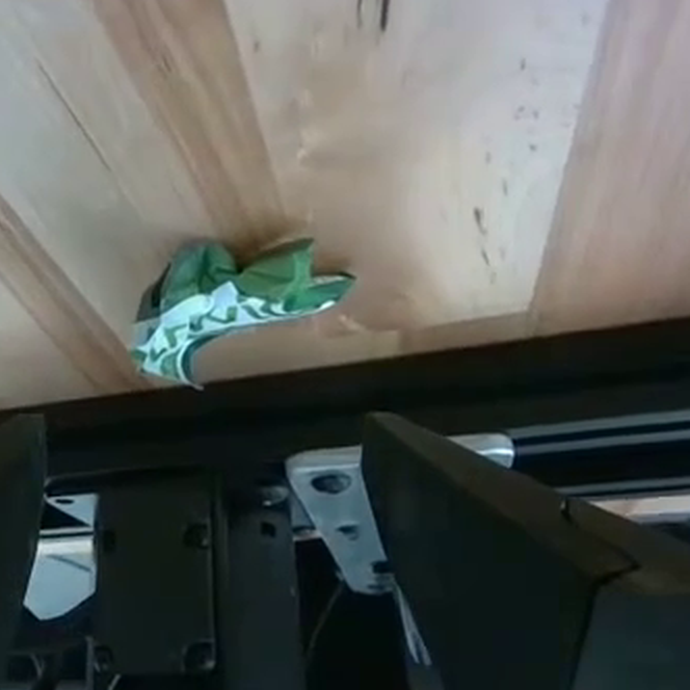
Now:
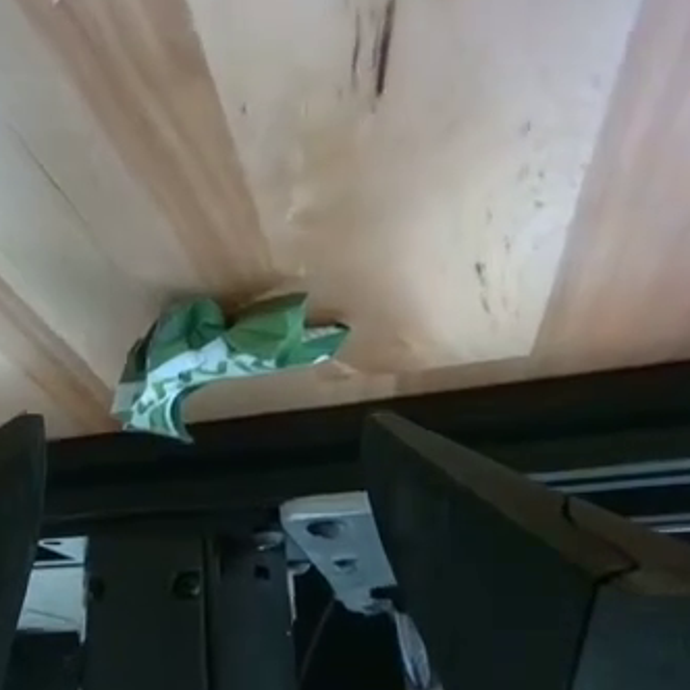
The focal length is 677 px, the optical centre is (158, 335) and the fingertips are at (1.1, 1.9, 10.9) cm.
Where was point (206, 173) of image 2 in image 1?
[221, 113]
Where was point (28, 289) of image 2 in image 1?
[48, 238]
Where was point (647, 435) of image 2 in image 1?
[643, 389]
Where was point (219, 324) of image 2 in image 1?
[230, 269]
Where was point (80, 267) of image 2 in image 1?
[99, 213]
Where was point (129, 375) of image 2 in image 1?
[144, 312]
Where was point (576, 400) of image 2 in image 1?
[574, 357]
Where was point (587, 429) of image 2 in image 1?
[584, 384]
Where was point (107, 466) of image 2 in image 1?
[116, 423]
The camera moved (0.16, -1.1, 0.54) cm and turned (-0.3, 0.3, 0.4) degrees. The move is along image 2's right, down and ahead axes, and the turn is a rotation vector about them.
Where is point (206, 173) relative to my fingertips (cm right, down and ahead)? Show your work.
In image 1: (221, 113)
Lens distortion: small
Without the rotation = (221, 113) rotated by (0.3, -0.3, -0.4) degrees = (216, 109)
Shift in y = 109 - 173 = -64 px
Pixels from centre = 109 - 335 = -226 px
Depth = (focal length * move down - pixels from centre * move ahead) / shift = (677 * (-1.1) - (-226) * 0.54) / (-64) = (-744.7 - (-122.04)) / (-64) = -622.66 / (-64) = 9.7 cm
Right of the camera = (x - centre x) * depth / focal length = (206 - 158) * 9.7 / 677 = 0.7 cm
Down from the camera = (y - centre y) * depth / focal length = (173 - 335) * 9.7 / 677 = -2.3 cm
From the fingertips = (right, down, depth) - fingertips = (0.7, -2.3, 9.7) - (1.1, 1.9, 10.9) = (-0.4, -4.2, -1.2) cm
Is that point where the fingertips would close? no
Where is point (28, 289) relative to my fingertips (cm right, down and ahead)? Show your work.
In image 1: (48, 238)
Lens distortion: small
Without the rotation = (48, 238) rotated by (0.3, -0.3, -0.4) degrees = (44, 235)
Shift in y = 235 - 289 = -54 px
Pixels from centre = 235 - 335 = -100 px
Depth = (focal length * move down - pixels from centre * move ahead) / shift = (677 * (-1.1) - (-100) * 0.54) / (-54) = (-744.7 - (-54)) / (-54) = -690.7 / (-54) = 12.8 cm
Right of the camera = (x - centre x) * depth / focal length = (28 - 158) * 12.8 / 677 = -2.5 cm
Down from the camera = (y - centre y) * depth / focal length = (289 - 335) * 12.8 / 677 = -0.9 cm
From the fingertips = (right, down, depth) - fingertips = (-2.5, -0.9, 12.8) - (1.1, 1.9, 10.9) = (-3.6, -2.8, 1.9) cm
Is that point where the fingertips would close? no
